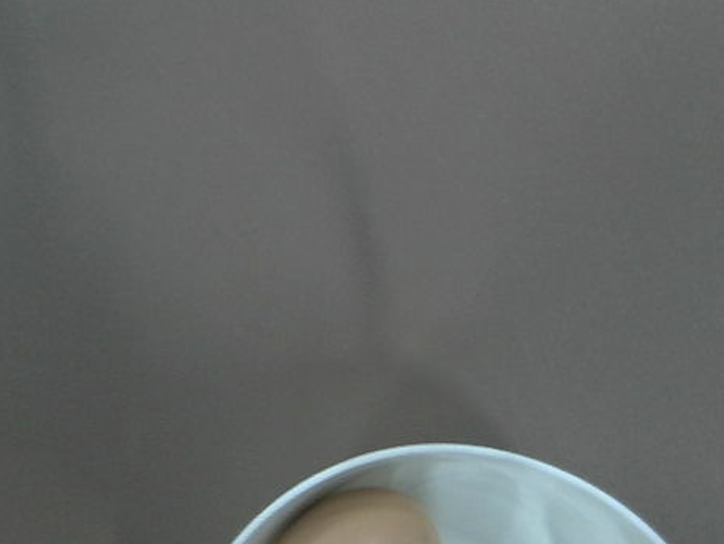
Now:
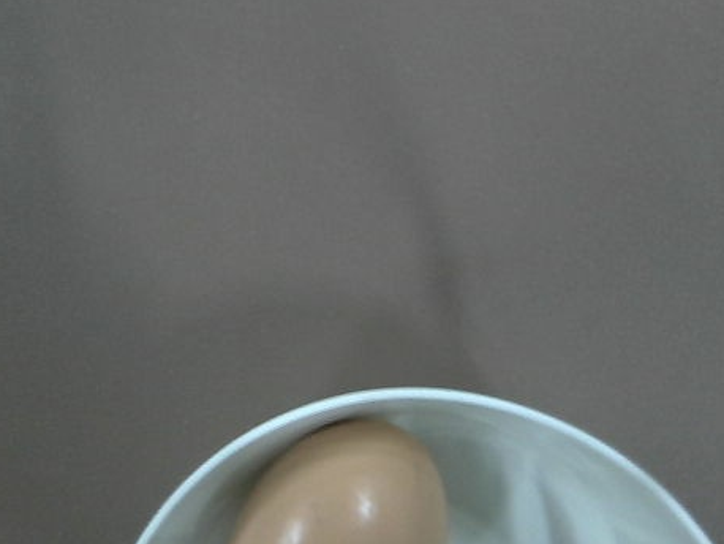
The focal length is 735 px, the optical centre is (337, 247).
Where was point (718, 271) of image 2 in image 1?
[705, 340]
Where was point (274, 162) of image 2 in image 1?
[320, 236]
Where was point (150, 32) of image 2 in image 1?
[214, 120]
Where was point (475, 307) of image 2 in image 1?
[493, 367]
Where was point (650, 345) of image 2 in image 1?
[645, 404]
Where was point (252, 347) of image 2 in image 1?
[297, 398]
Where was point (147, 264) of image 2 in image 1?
[207, 323]
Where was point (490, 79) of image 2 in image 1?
[509, 169]
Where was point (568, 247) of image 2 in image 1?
[575, 317]
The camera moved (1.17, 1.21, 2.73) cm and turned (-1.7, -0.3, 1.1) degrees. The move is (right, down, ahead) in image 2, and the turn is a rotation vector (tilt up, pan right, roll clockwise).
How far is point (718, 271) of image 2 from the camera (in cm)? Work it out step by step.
In image 1: (705, 340)
Lens distortion: small
Without the rotation = (705, 340) rotated by (1.7, 0.3, -1.1) degrees = (710, 311)
Shift in y = 311 - 271 = 40 px
Pixels from centre = 311 - 247 = 64 px
Depth = (focal length * move down - pixels from centre * move ahead) / shift = (735 * 1.21 - 64 * 2.73) / 40 = (889.35 - 174.72) / 40 = 714.63 / 40 = 17.9 cm
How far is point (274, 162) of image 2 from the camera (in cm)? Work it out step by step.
In image 1: (320, 236)
Lens distortion: small
Without the rotation = (320, 236) rotated by (1.7, 0.3, -1.1) degrees = (323, 214)
Shift in y = 214 - 162 = 52 px
Pixels from centre = 214 - 247 = -33 px
Depth = (focal length * move down - pixels from centre * move ahead) / shift = (735 * 1.21 - (-33) * 2.73) / 52 = (889.35 - (-90.09)) / 52 = 979.44 / 52 = 18.8 cm
